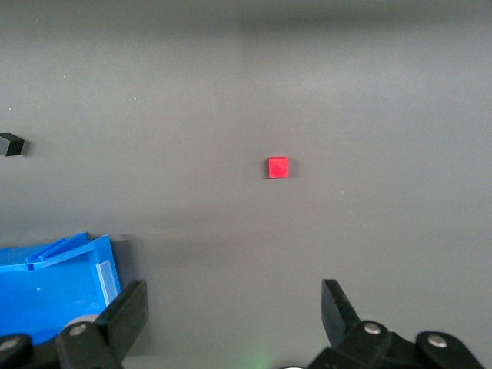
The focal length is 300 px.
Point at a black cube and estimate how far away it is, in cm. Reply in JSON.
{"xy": [11, 143], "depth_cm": 58.7}
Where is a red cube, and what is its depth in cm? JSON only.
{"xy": [278, 166], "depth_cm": 57.7}
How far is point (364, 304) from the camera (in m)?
0.657
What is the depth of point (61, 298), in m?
0.675
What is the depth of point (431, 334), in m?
0.099
